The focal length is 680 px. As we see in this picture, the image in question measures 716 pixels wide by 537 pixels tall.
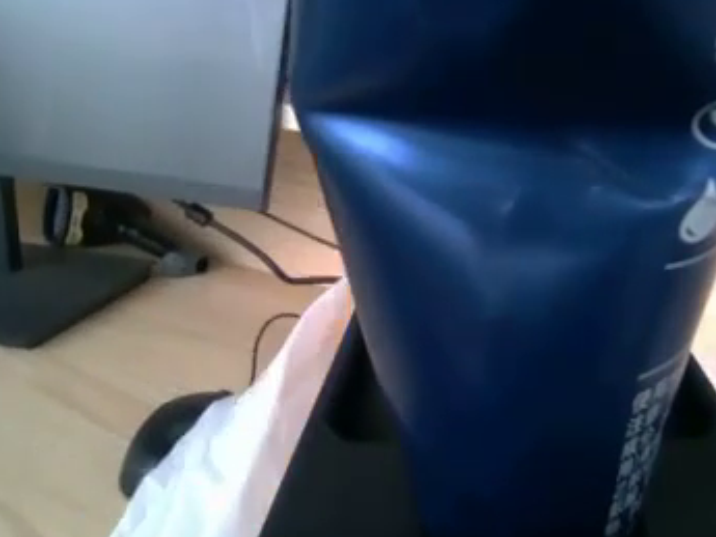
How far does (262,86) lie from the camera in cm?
50.7

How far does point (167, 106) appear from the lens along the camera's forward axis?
0.523 meters

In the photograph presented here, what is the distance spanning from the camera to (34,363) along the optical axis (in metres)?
0.487

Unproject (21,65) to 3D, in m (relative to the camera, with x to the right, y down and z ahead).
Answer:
(-0.249, -0.154, 0.550)

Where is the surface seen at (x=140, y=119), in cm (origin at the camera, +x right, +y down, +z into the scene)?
(-15.7, -11.0, 52.7)

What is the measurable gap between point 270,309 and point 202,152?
0.533 ft

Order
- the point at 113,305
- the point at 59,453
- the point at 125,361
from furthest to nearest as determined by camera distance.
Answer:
the point at 113,305
the point at 125,361
the point at 59,453

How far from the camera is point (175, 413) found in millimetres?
370

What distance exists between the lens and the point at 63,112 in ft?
1.774

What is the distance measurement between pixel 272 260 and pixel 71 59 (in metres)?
0.234

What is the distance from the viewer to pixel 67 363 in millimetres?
490

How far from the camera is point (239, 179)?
0.511 metres

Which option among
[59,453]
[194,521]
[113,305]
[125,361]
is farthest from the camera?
[113,305]

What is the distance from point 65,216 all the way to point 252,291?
0.203 m

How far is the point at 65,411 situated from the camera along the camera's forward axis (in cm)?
42.7

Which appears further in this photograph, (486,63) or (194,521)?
(194,521)

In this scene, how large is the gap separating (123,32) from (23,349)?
24.0cm

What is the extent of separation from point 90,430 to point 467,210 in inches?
15.80

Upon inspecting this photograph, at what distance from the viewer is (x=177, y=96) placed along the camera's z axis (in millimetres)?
521

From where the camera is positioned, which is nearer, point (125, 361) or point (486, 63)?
point (486, 63)

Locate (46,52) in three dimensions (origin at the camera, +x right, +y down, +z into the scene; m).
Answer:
(-0.230, -0.162, 0.546)

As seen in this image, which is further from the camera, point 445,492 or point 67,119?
point 67,119
